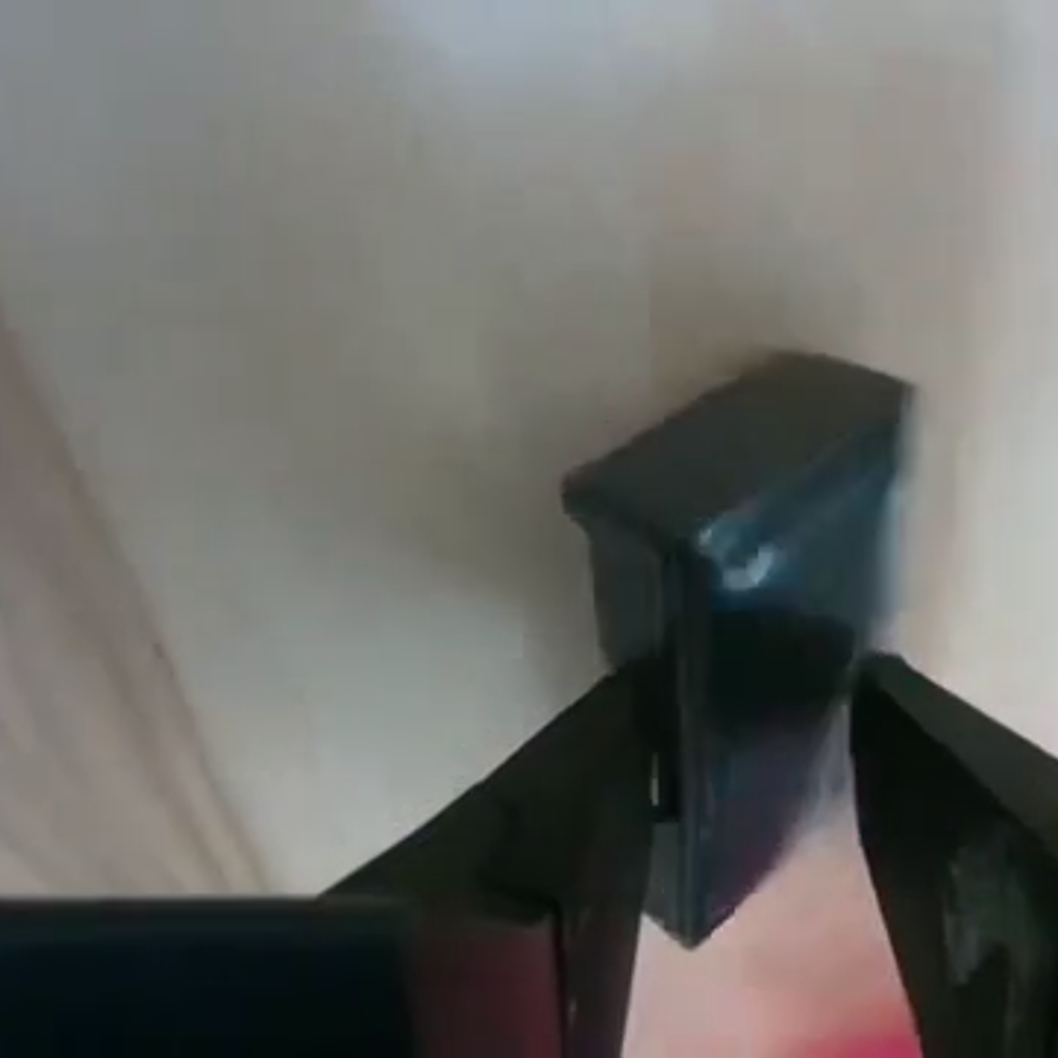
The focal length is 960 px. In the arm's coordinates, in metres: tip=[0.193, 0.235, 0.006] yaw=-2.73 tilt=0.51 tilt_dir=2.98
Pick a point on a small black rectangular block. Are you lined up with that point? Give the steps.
Small black rectangular block: pixel (747, 636)
Where the gripper would land: (759, 705)
Offset right in the image ≈ -0.006 m
Offset up in the image ≈ 0.019 m
Image right, in the arm's axes = (cos(yaw), sin(yaw)) = (cos(-2.73), sin(-2.73)) = (-0.916, -0.400)
Image up, in the arm's axes = (-sin(yaw), cos(yaw)) = (0.400, -0.916)
Move = offset right × image right + offset up × image up = -0.006 × (-0.916, -0.400) + 0.019 × (0.400, -0.916) = (0.013, -0.015) m
New position = tip + move = (0.193, 0.235) + (0.013, -0.015) = (0.206, 0.220) m
Length of the move = √(0.013² + (-0.015)²) = 0.01985 m
Lined up (within 0.02 m)? 0.01985 < 0.02, so yes
